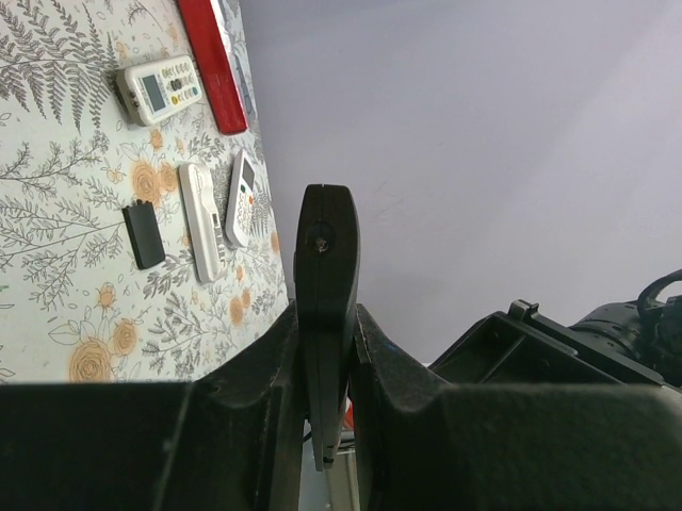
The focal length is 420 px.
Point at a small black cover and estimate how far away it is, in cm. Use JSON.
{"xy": [141, 218], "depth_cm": 36.6}
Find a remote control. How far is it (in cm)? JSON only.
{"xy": [157, 89], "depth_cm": 38.0}
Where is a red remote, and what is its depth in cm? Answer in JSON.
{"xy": [199, 16], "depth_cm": 48.0}
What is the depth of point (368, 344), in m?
0.10
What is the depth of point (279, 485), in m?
0.07
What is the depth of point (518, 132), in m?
0.71
